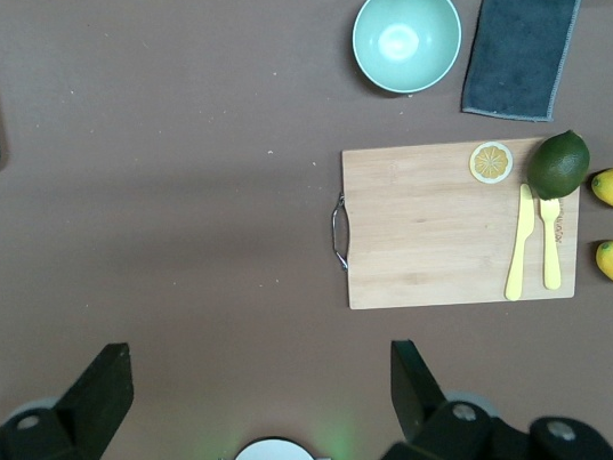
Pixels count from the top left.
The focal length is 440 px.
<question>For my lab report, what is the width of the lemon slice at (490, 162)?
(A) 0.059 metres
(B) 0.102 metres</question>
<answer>(A) 0.059 metres</answer>
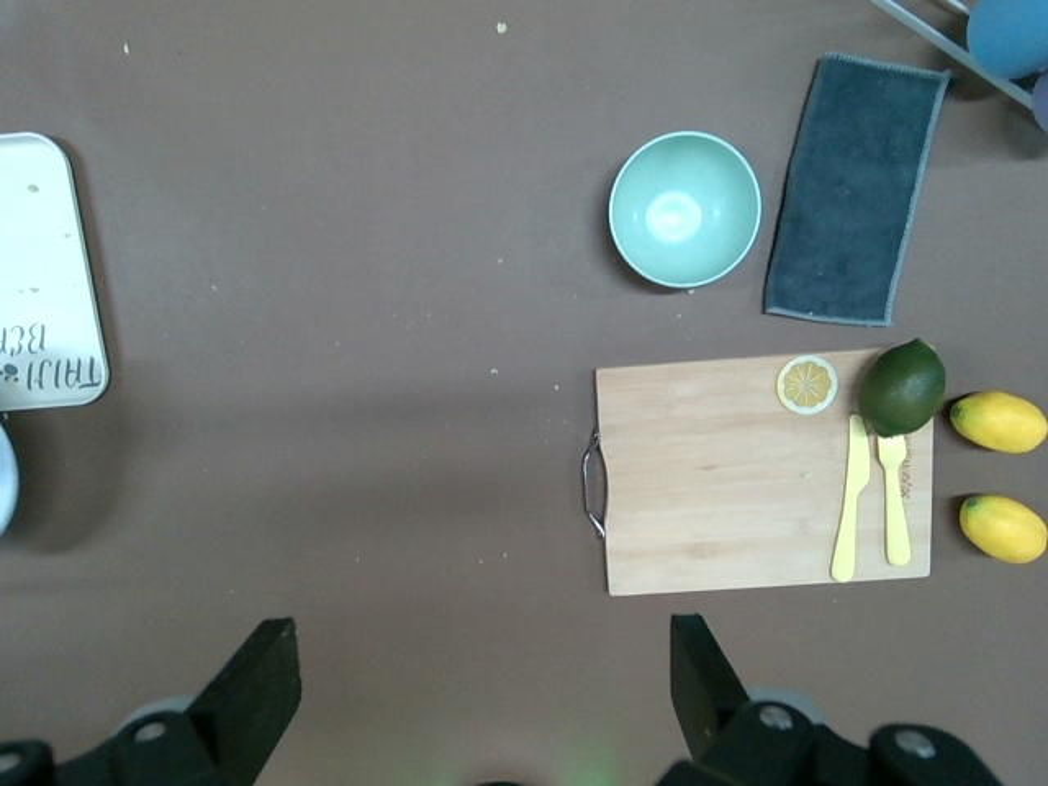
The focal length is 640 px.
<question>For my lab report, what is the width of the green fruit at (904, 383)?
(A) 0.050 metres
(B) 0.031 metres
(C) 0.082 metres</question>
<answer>(C) 0.082 metres</answer>
